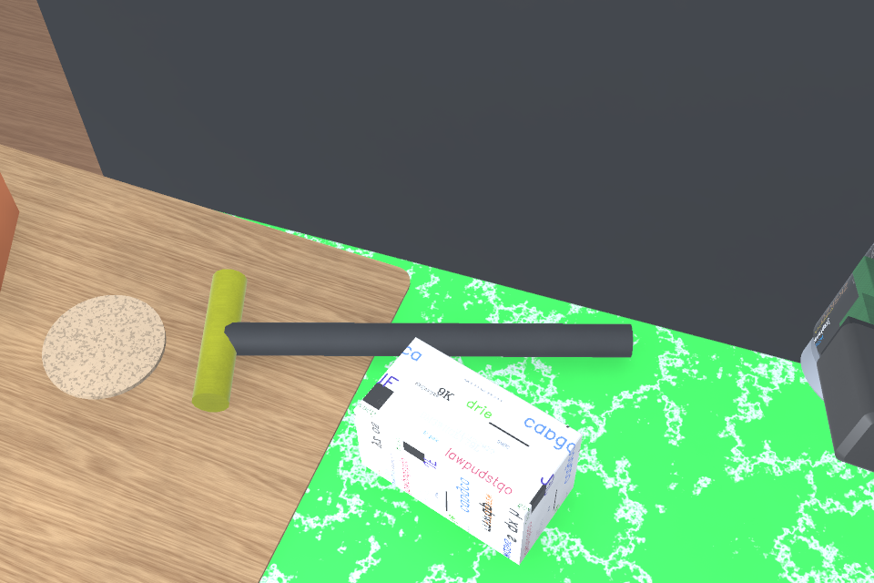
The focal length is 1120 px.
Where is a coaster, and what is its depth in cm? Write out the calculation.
Position in the image: (104, 347)
Opposite edges: (47, 372), (161, 321)
Span in the image = sqrt((161 - 47)^2 + (372 - 321)^2) = 125 px
Actual span: about 9.1 cm
Distance from the camera = focal length * actual span / span in the image = 1120 * 9.1 / 125 = 81.5 cm
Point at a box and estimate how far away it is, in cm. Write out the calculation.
Position in the image: (467, 448)
Opposite edges: (374, 386), (559, 505)
Span in the image = sqrt((559 - 374)^2 + (505 - 386)^2) = 220 px
Actual span: about 14.6 cm
Distance from the camera = focal length * actual span / span in the image = 1120 * 14.6 / 220 = 74.3 cm
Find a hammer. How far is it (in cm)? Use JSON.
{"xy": [374, 340], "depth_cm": 82.0}
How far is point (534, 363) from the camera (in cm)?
83.7
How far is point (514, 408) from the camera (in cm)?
72.6
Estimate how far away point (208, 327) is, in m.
0.828
